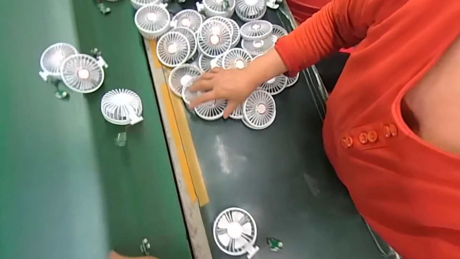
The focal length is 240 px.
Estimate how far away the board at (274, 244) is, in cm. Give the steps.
Edges: (267, 244), (283, 244)
Actual span ≈ 3.4 cm
Span in pixels = 283 - 267 = 16 px
Depth = focal length × actual span / span in pixels = 240 × 3.4 / 16 = 51.0 cm
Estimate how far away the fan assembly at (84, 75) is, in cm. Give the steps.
Edges: (60, 73), (104, 73)
Actual span ≈ 10.9 cm
Span in pixels = 104 - 60 = 44 px
Depth = focal length × actual span / span in pixels = 240 × 10.9 / 44 = 59.5 cm
